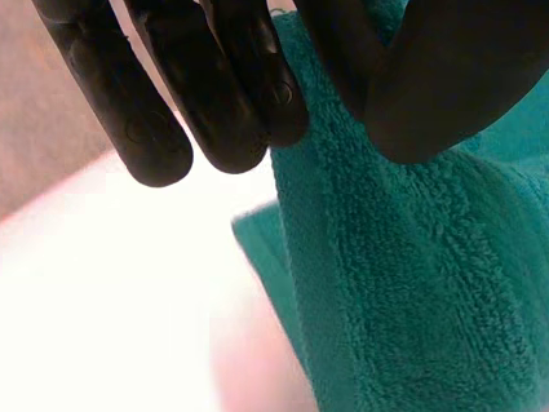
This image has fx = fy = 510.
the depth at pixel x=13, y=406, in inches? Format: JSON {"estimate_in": 14.4}
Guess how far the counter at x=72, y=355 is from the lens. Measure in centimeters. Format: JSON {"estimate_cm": 37.8}
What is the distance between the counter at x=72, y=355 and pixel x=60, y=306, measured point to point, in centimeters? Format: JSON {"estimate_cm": 7.8}
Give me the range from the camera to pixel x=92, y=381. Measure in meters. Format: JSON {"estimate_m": 0.345}
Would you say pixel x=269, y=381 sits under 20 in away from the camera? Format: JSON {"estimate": true}
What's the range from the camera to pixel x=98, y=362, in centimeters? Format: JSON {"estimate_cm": 35.7}
